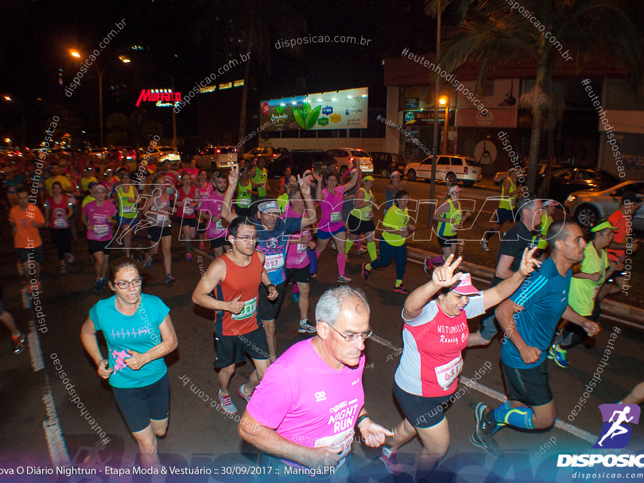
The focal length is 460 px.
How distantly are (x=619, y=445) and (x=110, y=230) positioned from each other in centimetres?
811

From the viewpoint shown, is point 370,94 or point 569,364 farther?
point 370,94

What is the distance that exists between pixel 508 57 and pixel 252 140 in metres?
40.2

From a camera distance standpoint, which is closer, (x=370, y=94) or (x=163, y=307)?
(x=163, y=307)

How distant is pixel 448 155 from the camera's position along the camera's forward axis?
28688 millimetres

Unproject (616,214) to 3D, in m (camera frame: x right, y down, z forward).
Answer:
(4.50, -0.41, 6.89)

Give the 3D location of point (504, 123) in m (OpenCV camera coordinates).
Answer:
(11.90, -7.71, 29.54)

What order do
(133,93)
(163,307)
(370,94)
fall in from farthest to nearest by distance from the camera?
(133,93), (370,94), (163,307)

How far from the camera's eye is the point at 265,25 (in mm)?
26642

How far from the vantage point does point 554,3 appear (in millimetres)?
11698

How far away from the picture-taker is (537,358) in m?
3.57

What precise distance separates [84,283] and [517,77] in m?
27.9

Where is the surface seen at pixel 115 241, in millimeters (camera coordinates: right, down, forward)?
(-4048, -7, 9020)

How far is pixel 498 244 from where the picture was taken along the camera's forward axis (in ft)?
39.3

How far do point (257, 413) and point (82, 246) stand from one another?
1203 centimetres

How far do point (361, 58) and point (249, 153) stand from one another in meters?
13.9

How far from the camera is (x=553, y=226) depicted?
13.6 ft

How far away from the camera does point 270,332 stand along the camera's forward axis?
5305 millimetres

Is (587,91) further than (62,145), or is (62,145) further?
(62,145)

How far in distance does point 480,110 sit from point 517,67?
350 centimetres

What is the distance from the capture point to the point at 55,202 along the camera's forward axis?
361 inches

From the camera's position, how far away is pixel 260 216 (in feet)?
17.6

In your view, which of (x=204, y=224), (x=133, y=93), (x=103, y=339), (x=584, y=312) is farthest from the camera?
(x=133, y=93)
